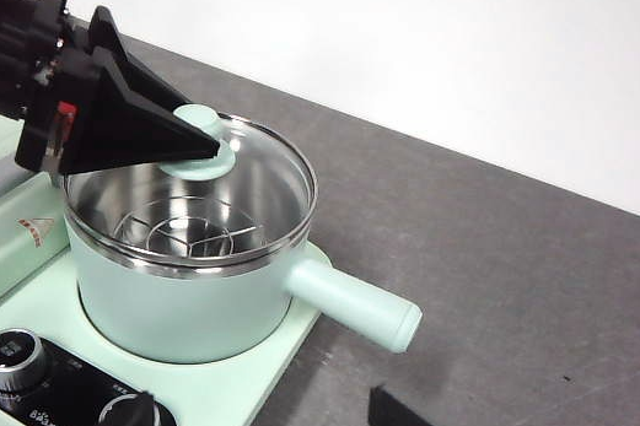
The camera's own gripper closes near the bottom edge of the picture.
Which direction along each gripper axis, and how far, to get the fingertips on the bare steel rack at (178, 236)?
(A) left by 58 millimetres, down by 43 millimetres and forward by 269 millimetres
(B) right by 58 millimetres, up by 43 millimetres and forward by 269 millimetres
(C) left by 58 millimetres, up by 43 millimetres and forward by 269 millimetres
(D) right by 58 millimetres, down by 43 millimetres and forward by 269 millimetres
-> (A)
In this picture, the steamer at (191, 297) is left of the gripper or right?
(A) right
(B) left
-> (B)
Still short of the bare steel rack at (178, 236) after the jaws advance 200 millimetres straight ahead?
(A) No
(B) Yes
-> (B)
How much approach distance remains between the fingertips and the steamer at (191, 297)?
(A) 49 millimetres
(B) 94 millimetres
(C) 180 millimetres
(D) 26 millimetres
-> (C)
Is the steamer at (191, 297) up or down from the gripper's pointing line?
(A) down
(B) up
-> (A)
